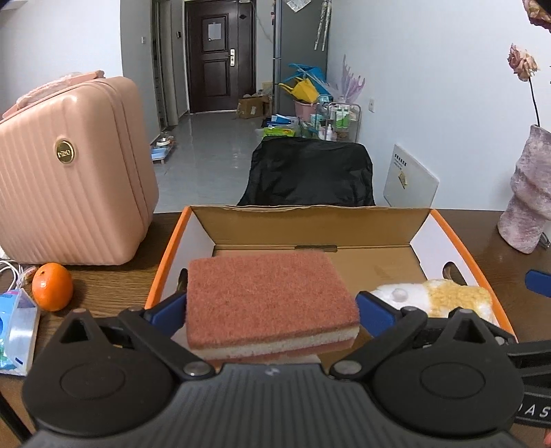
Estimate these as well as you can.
<question>How much farther into the scene does point 467,140 lie than point 299,293?
A. 180.3 centimeters
B. 121.6 centimeters
C. 82.0 centimeters
D. 55.3 centimeters</question>
<answer>D</answer>
<question>which one closer to camera, point 435,269 or point 209,84?
A. point 209,84
B. point 435,269</question>
<answer>B</answer>
<question>Camera distance of point 166,133?
A. 512.7 centimeters
B. 899.6 centimeters
C. 292.2 centimeters</question>
<answer>C</answer>
<question>Which is more close to camera, point 158,294 or point 357,36?
A. point 357,36
B. point 158,294</question>
<answer>B</answer>
<question>How far apart are point 467,140 and point 166,133 in real space, point to point?
A. 317.8 centimeters
B. 170.6 centimeters</question>
<answer>A</answer>
